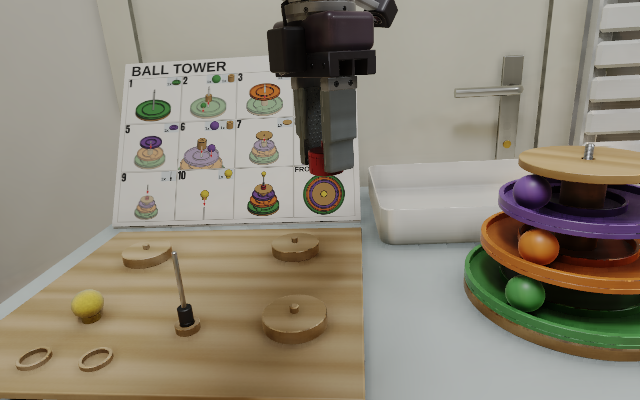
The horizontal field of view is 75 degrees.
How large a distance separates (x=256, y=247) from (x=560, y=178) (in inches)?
15.08

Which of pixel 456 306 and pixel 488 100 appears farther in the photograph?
pixel 488 100

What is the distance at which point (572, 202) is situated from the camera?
39.9 cm

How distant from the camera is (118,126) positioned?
0.897 m

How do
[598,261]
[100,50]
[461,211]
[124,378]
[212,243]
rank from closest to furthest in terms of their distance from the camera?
[124,378] < [598,261] < [461,211] < [212,243] < [100,50]

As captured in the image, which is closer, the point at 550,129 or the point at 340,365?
the point at 340,365

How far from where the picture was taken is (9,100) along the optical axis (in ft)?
2.924

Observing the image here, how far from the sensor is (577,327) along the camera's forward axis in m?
0.365

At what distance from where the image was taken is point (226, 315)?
1.413ft

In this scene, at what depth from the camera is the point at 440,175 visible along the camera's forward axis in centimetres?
79.7

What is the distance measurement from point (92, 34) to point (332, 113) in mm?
720

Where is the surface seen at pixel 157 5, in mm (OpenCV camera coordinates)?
(-312, -374, 797)

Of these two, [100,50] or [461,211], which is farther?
[100,50]

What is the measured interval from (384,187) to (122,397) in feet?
1.914

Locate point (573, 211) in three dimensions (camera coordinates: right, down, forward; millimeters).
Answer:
(234, 11, 383)

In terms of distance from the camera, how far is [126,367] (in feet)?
1.194

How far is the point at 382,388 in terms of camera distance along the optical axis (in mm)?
335

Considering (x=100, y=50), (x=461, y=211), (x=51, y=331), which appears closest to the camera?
(x=51, y=331)

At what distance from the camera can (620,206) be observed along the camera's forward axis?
377 mm

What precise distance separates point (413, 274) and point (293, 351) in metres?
0.197

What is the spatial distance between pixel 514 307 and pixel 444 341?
0.241ft

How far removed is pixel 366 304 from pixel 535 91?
613 millimetres

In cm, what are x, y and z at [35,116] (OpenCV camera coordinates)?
(-61.6, -18.1, 90.0)
